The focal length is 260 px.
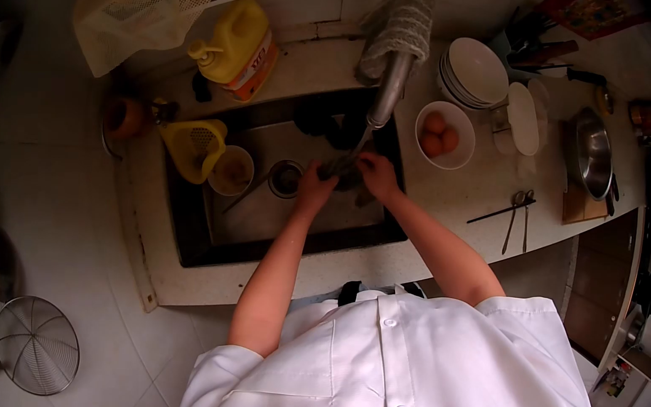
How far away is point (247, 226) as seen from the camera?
2.504ft

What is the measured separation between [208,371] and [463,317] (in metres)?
0.273

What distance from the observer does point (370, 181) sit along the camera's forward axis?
468 millimetres

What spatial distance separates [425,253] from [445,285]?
0.064 meters

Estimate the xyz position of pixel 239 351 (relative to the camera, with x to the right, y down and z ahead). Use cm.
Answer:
(-9.8, 16.7, 24.8)

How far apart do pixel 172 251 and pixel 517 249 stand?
2.966 feet

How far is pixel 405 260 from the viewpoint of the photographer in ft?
1.818

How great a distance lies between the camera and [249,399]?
0.537 feet

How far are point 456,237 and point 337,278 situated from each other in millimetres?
288

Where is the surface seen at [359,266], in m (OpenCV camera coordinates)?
(0.075, 0.137, 0.551)

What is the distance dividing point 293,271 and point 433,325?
0.240 m

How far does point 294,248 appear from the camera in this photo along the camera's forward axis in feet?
1.339

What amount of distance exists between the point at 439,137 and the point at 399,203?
0.188 metres

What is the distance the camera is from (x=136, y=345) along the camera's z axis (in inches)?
17.05

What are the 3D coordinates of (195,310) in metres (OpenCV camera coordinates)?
(-0.481, 0.393, 0.813)

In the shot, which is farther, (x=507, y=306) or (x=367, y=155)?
(x=367, y=155)

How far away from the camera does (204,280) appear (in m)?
0.549

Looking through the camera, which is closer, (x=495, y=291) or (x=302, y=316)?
(x=495, y=291)

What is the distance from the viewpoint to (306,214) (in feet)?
1.472

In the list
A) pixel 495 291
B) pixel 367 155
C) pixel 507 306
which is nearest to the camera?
pixel 507 306

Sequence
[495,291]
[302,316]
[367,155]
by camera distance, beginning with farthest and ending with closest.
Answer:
[367,155] > [302,316] > [495,291]

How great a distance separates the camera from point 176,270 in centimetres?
54.6
